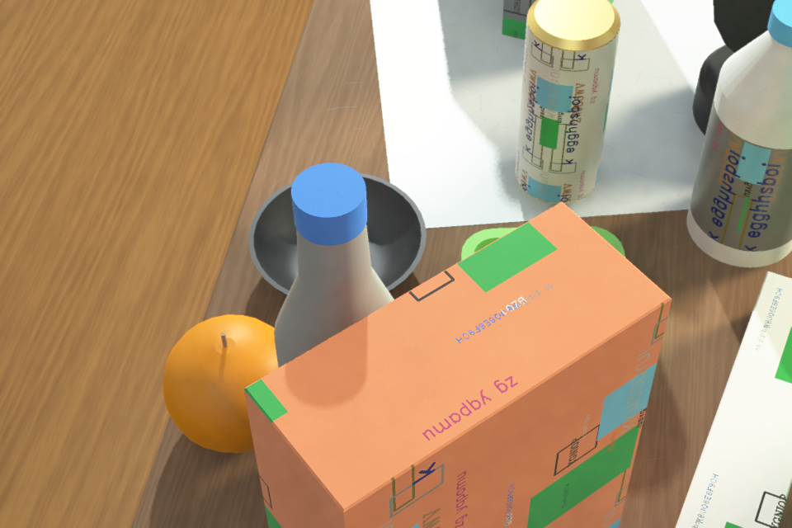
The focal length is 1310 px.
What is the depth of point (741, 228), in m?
0.771
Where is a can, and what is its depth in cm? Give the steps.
Position in the image: (565, 96)
Opposite edges: (520, 97), (608, 104)
Size in the image = √((608 - 520)² + (104 - 97)²) = 88 px
Real size ≈ 5.1 cm
Depth = focal length × real size / size in the image = 1310 × 5.1 / 88 = 75.9 cm
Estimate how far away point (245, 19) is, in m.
2.198
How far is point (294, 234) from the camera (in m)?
0.809
